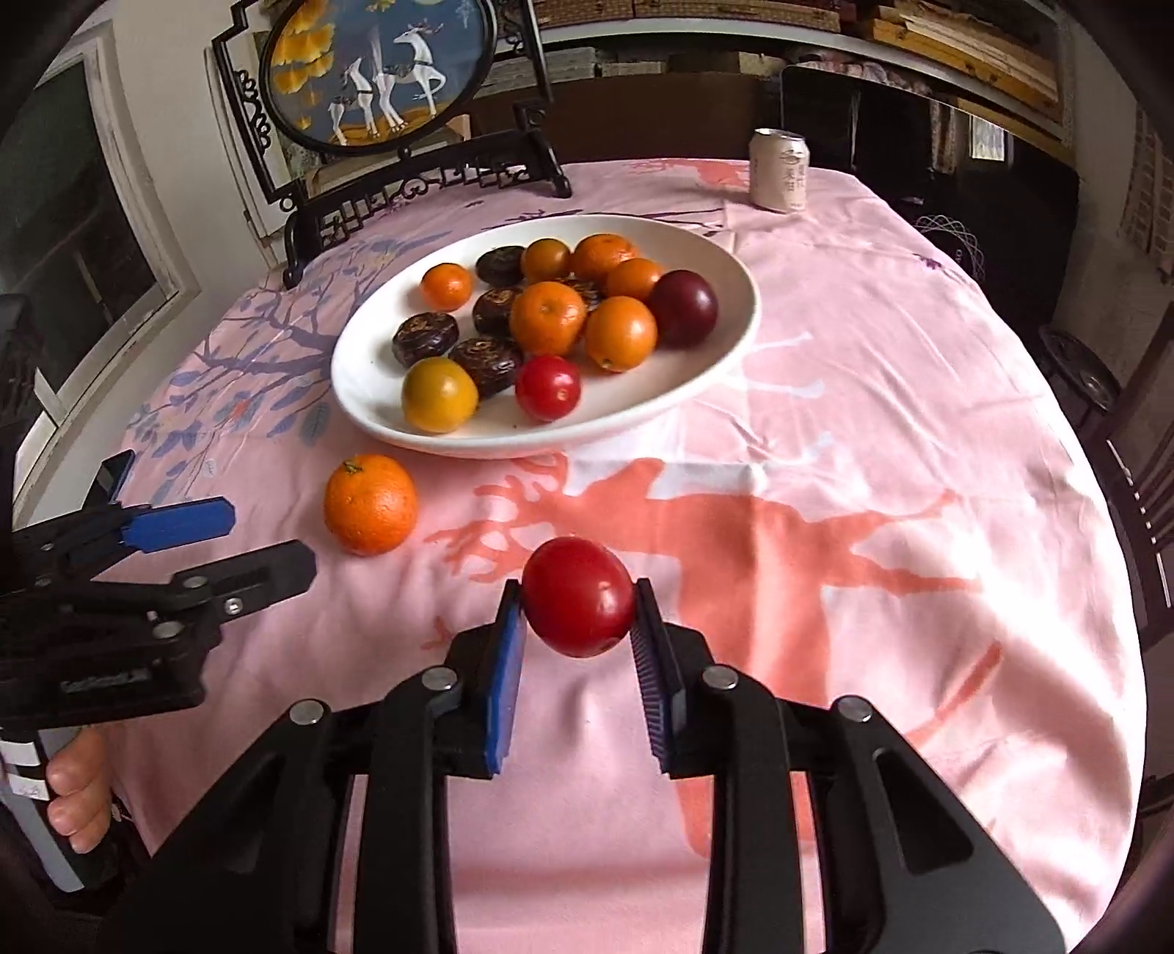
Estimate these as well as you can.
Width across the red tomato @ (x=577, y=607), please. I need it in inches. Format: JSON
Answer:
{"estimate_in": 1.1}
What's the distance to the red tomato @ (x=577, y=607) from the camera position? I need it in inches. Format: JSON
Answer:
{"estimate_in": 4.0}
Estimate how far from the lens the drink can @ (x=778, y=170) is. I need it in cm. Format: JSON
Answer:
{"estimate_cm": 34.7}
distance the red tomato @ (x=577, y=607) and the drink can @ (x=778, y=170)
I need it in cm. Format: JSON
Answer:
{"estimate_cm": 46.7}
